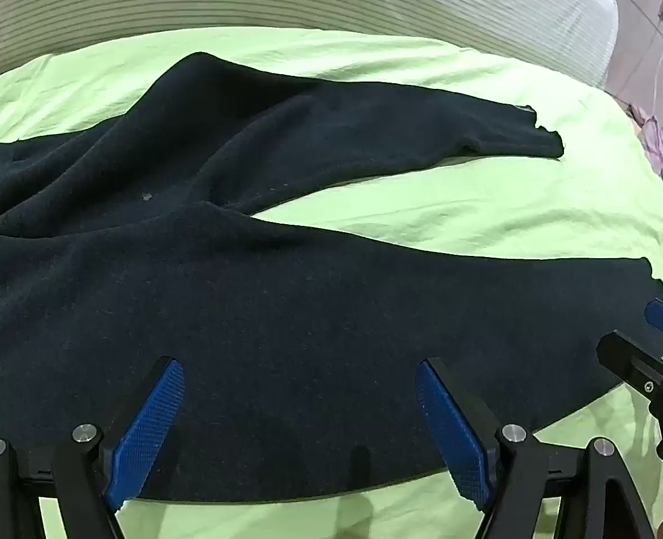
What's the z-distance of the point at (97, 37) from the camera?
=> About 12.2 in
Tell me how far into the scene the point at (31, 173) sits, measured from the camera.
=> About 7.6 in
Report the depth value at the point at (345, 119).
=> About 12.5 in
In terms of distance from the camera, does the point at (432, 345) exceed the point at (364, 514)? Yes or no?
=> Yes
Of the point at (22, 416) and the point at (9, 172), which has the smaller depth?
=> The point at (22, 416)
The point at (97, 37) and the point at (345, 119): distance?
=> About 14.3 in
